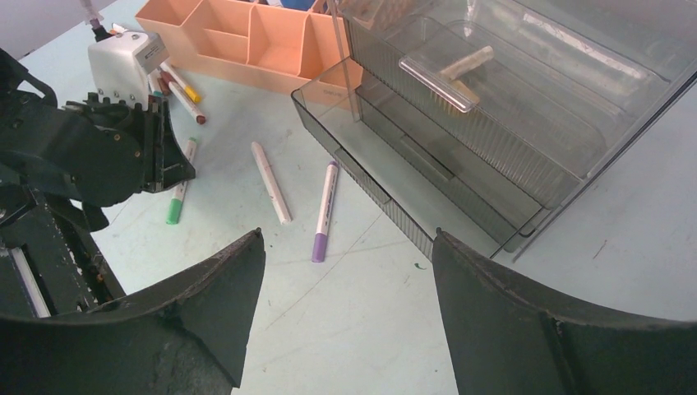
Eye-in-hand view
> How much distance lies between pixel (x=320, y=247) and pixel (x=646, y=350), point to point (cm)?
around 34.6 cm
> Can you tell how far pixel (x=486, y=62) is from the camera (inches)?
around 12.3 in
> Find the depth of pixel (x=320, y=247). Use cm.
around 38.2 cm
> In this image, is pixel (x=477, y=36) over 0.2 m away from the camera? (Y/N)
Y
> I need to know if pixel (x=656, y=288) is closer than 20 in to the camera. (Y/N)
Y
